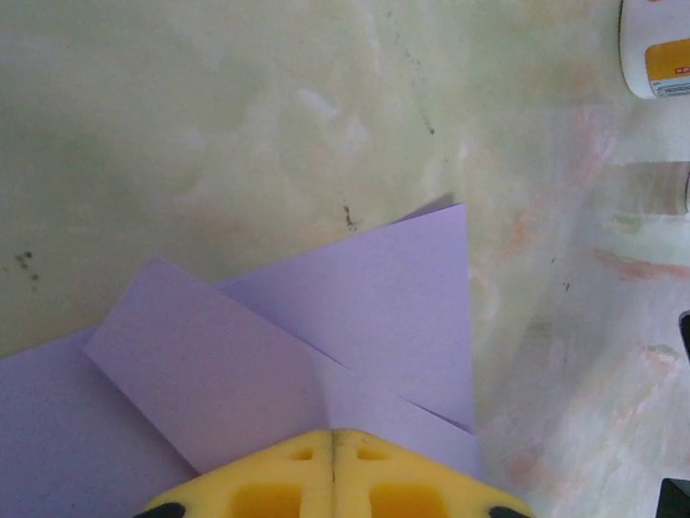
[INFO] depth at the surface at (654, 130) (millimeters): 211
[INFO] measured depth of the white bottle at (674, 37) (millimeters): 159
[INFO] range to the surface at (371, 472) (millimeters): 72
[INFO] the surface at (571, 48) camera distance (millimeters): 147
